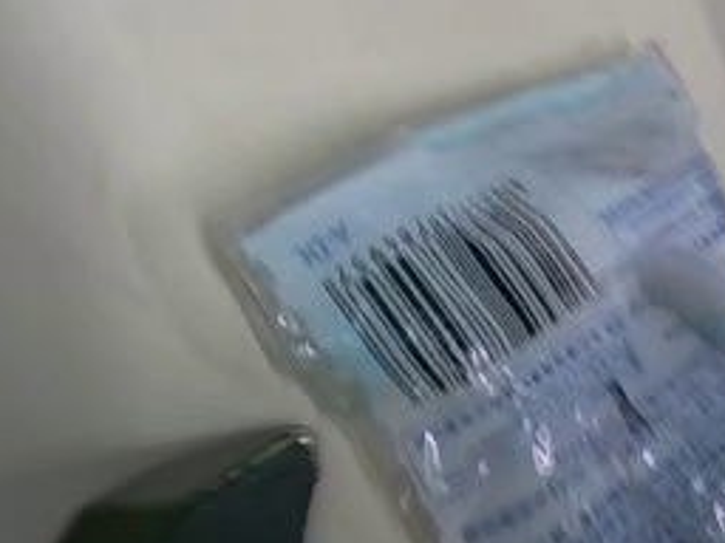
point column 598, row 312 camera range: 120 mm
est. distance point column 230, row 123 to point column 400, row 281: 21 mm
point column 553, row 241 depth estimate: 119 mm
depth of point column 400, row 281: 108 mm
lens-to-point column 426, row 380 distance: 107 mm
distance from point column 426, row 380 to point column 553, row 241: 23 mm
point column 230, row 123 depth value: 106 mm
